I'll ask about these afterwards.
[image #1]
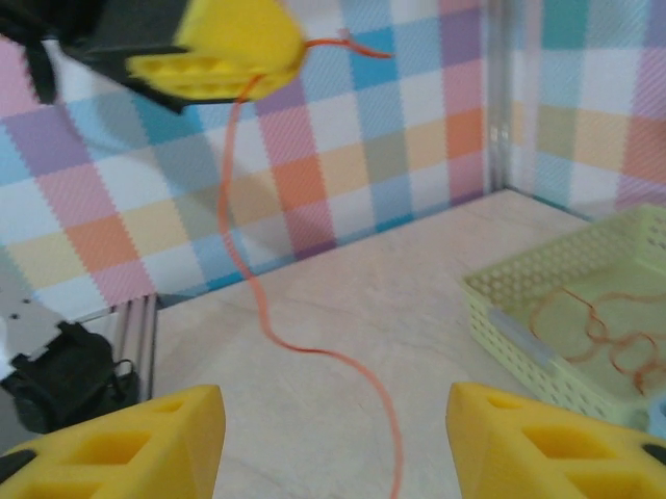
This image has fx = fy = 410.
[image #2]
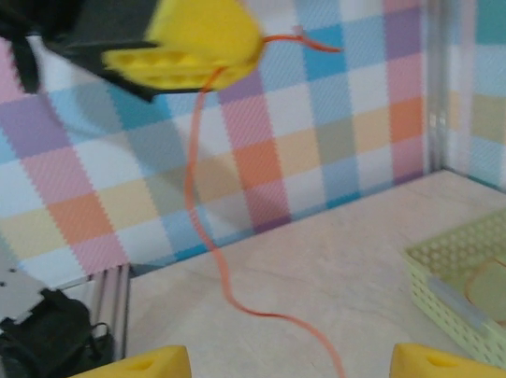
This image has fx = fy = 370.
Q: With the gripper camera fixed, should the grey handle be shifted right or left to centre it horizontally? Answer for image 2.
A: Left
